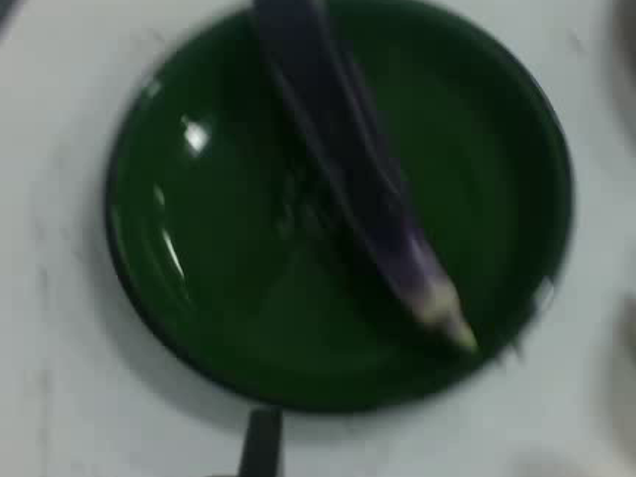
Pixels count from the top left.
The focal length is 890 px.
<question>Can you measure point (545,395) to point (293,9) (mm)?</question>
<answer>217 mm</answer>
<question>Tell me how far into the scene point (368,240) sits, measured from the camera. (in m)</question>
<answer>0.400 m</answer>
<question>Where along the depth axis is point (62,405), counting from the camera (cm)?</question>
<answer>41.4 cm</answer>
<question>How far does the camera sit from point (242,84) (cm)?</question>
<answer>46.8 cm</answer>
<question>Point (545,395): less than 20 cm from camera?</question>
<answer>no</answer>
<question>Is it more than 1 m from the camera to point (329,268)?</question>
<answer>no</answer>
